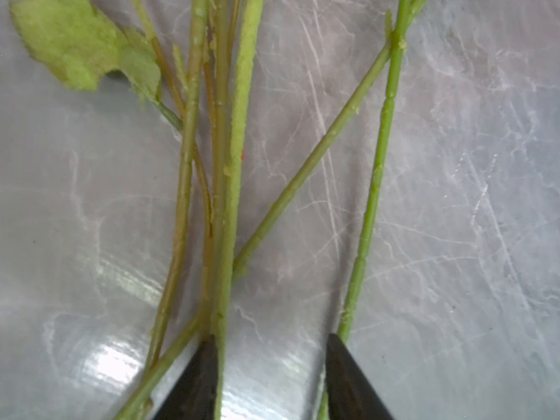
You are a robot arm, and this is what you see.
> In the actual world, the spot at x=84, y=79 is how far from the spot at x=258, y=312? Give it in inches. Leave out the unit.
4
> How far is the spot at x=120, y=23 from where the picture was taken? Give it in inches. Leave out the unit.
4
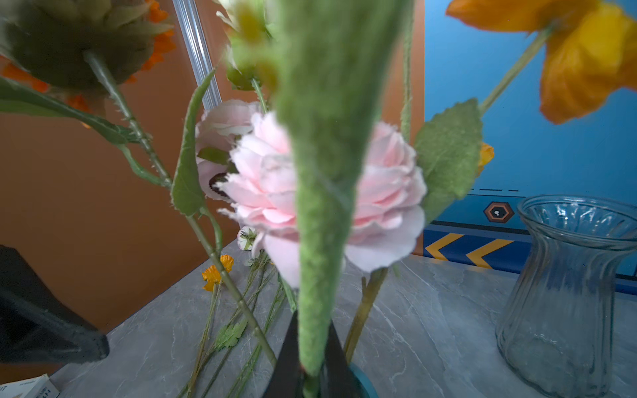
> In the actual world, the spot at x=240, y=347 is how far from the spot at x=463, y=79? Give it in inches. Leave out the unit.
24
> How far is the spot at x=68, y=269 from where the picture was taken? Give it in inches. Leave out the unit.
19
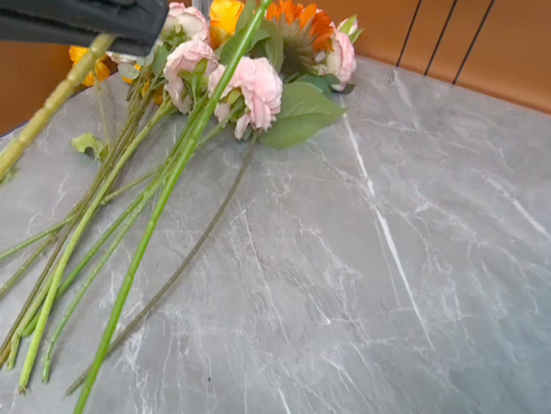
> In the actual world, the spot at x=389, y=36 is how far from the spot at x=363, y=216? Give it in inches. Leave out the unit.
13
> How far is the spot at x=453, y=325 from where the picture was taken? Give it in inches. Leave out the unit.
13
